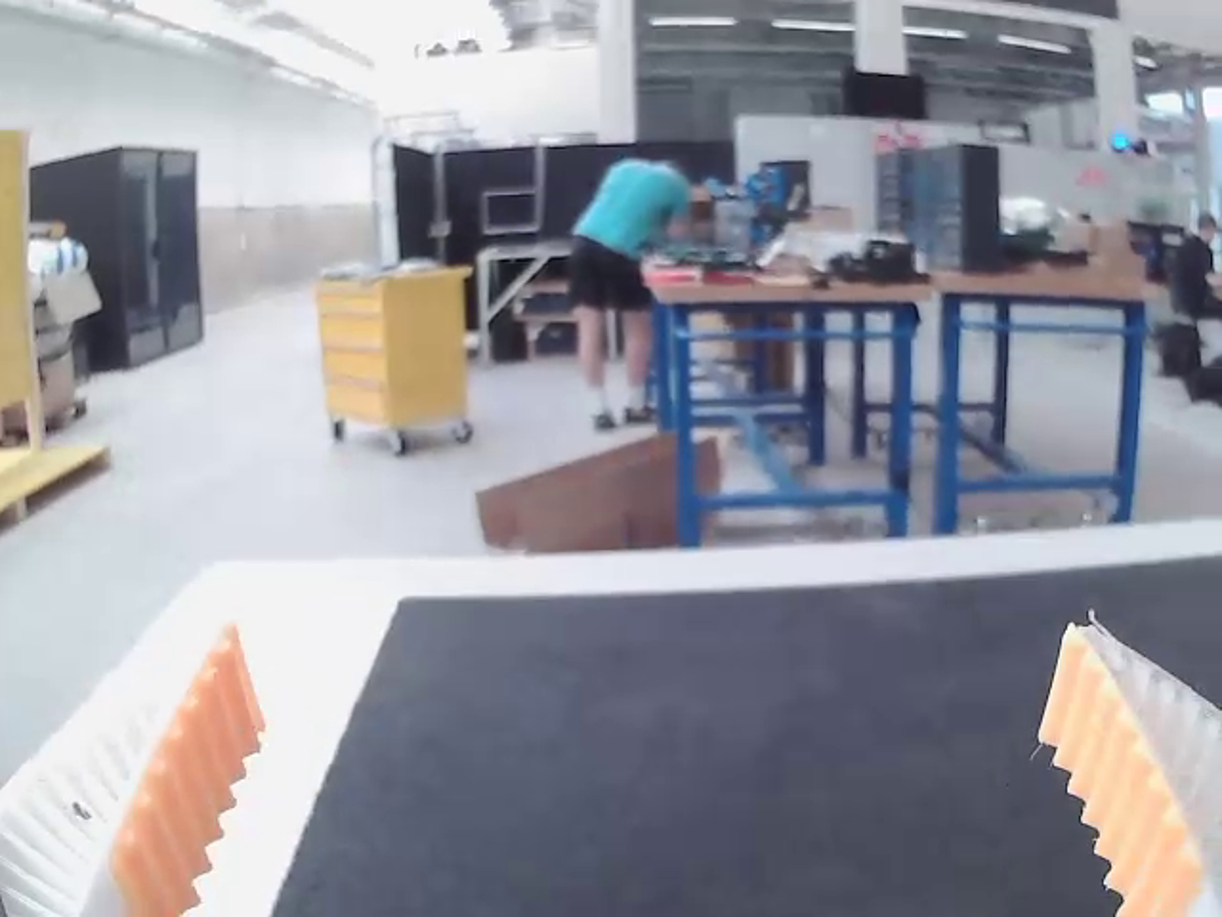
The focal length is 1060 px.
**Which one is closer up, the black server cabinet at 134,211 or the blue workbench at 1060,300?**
the blue workbench

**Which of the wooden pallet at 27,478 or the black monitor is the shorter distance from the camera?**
the wooden pallet

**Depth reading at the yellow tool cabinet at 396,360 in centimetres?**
486.2 cm

